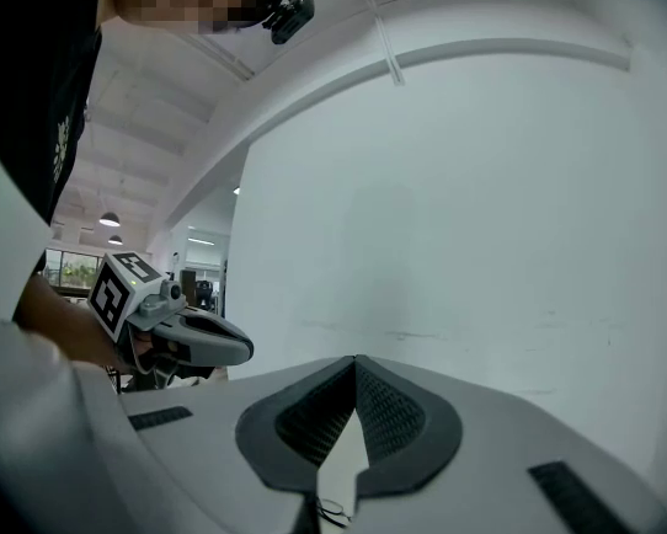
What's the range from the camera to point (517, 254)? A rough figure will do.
32 cm
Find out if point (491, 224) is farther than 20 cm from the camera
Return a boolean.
true
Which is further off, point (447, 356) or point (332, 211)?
point (332, 211)
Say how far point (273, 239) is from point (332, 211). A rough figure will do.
32 cm
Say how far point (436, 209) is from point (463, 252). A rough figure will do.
14 cm
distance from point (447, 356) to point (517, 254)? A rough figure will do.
31 cm
